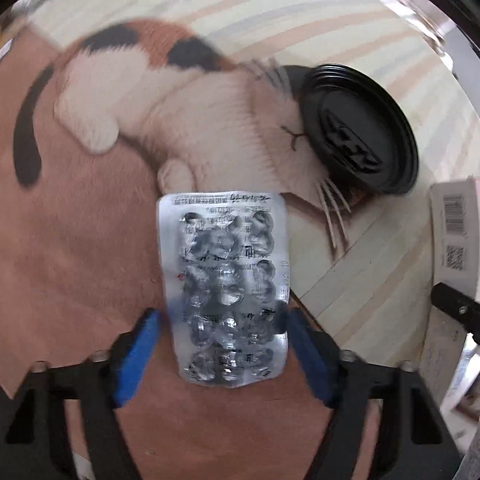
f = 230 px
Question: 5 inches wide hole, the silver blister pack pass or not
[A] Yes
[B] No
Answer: A

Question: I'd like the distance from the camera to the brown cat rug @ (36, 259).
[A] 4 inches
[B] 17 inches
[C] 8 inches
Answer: A

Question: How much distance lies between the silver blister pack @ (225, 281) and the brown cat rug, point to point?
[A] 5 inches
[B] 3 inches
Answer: A

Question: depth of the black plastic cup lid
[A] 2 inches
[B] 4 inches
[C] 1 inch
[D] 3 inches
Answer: B

